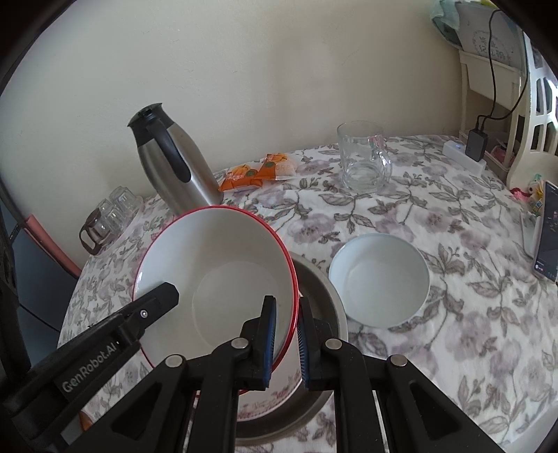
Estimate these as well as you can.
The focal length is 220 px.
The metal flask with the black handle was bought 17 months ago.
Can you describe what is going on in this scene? A black robot gripper is holding a white dish with a red rim over a table with a floral cover. Other dishes, a metal flask, glassware and an orange packet are on the table, with a plain pale wall behind them.
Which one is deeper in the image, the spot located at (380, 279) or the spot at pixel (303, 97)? spot at pixel (303, 97)
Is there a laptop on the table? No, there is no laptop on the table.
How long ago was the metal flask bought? The metal flask was bought 17 months ago.
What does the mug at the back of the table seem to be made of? Clear glass
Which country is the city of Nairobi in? Nairobi is in Kenya.
